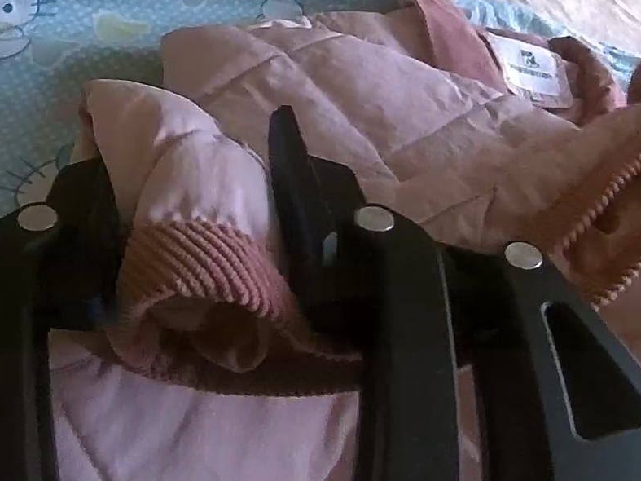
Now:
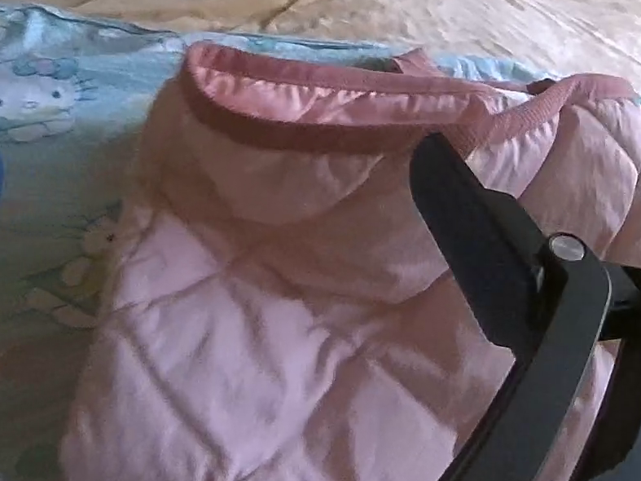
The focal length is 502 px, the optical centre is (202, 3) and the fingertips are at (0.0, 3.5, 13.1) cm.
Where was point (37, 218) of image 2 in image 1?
out of view
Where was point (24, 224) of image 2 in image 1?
out of view
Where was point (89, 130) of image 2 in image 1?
[43, 53]
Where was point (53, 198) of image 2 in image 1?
out of view
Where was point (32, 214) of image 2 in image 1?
out of view
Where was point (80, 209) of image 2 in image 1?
[25, 150]
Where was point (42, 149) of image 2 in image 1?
out of view
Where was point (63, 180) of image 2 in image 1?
[8, 113]
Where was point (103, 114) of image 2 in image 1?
[61, 33]
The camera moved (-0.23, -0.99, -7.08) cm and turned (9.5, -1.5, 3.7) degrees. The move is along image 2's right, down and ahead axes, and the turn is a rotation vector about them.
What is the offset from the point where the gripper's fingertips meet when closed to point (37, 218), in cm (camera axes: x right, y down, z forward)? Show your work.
In image 1: out of view, so can't triangulate
Depth by eye ≈ 29.2 cm
Right of the camera ≈ -10.8 cm
Down from the camera ≈ 13.9 cm
From the fingertips = (right, down, depth) - fingertips = (-10.8, 13.9, 29.2) - (0.0, 3.5, 13.1) = (-10.8, 10.4, 16.1) cm
Is that point where the fingertips would close? no
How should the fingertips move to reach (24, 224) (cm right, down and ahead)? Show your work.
In image 1: out of view, so can't triangulate
Depth by eye ≈ 28.5 cm
Right of the camera ≈ -11.5 cm
Down from the camera ≈ 14.2 cm
From the fingertips = (right, down, depth) - fingertips = (-11.5, 14.2, 28.5) - (0.0, 3.5, 13.1) = (-11.5, 10.7, 15.4) cm
Is that point where the fingertips would close? no
